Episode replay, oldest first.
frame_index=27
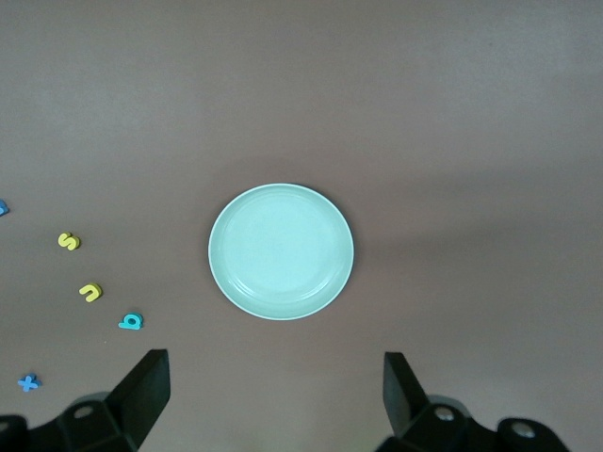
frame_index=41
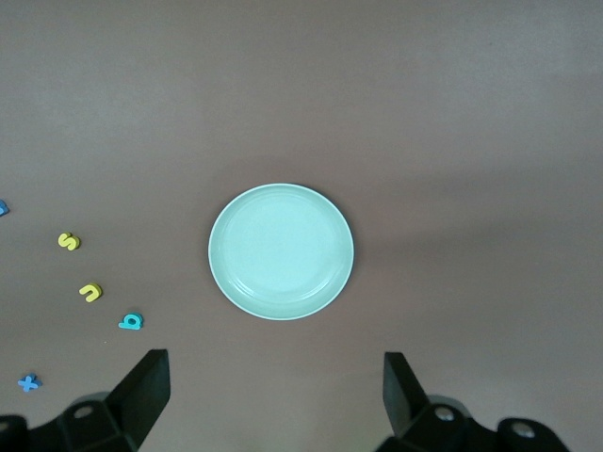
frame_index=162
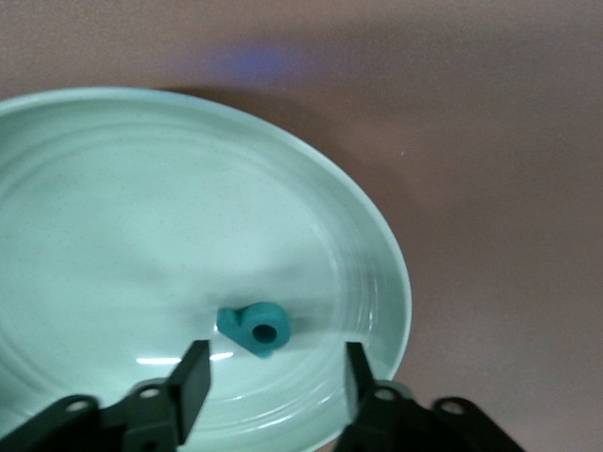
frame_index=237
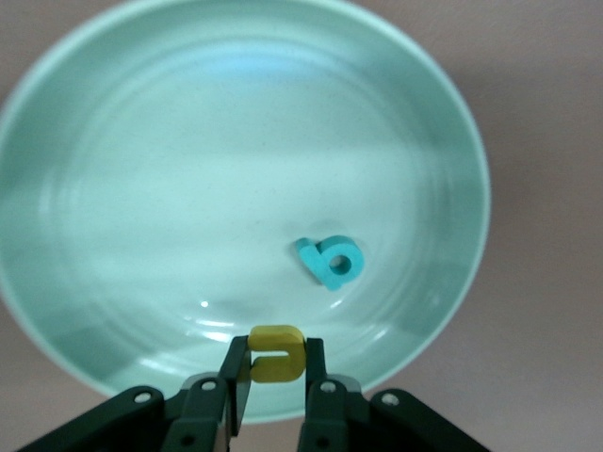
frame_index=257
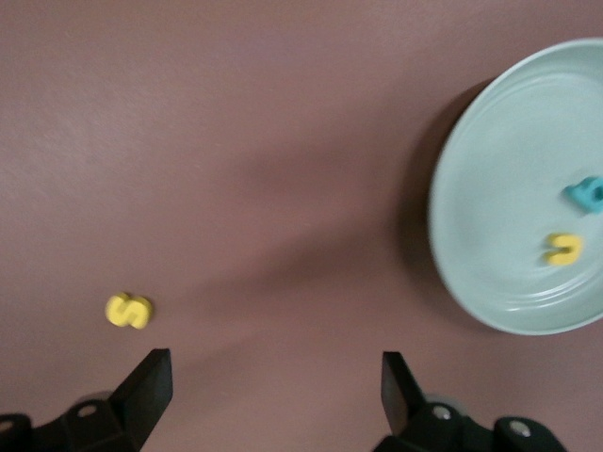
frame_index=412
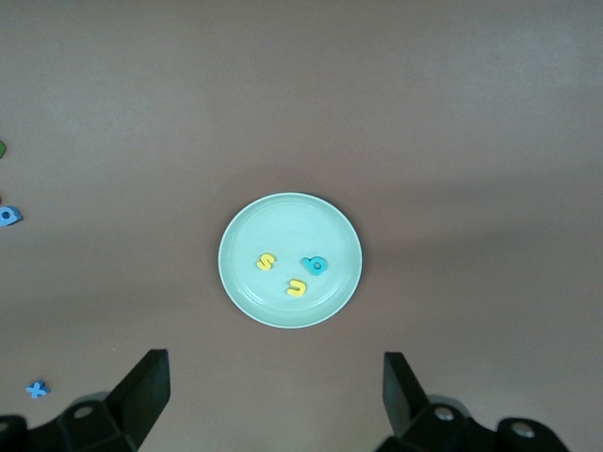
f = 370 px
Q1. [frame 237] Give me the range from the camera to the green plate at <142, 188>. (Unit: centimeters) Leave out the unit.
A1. 15.1

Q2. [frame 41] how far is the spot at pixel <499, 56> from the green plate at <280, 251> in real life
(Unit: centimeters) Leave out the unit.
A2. 38.5

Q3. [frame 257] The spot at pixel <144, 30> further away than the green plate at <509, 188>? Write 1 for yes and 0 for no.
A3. 0

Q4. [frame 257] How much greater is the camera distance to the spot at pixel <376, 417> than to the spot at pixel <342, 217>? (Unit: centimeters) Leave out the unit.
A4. 4.4

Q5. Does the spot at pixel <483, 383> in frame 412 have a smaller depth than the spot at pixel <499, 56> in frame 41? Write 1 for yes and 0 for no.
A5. 0

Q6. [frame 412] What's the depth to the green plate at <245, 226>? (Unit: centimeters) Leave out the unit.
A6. 51.0

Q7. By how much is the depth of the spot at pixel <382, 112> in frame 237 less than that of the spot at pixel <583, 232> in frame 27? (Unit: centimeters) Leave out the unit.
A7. 37.6

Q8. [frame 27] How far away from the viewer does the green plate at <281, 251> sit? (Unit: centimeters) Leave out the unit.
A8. 52.2

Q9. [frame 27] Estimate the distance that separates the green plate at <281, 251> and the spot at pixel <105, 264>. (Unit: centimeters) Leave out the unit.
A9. 25.5

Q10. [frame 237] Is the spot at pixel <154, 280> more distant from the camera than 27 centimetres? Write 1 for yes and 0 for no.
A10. 0

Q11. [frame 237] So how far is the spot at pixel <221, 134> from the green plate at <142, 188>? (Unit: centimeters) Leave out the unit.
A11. 4.1

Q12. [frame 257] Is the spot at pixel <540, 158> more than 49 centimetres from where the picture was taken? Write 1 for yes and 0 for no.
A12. 0

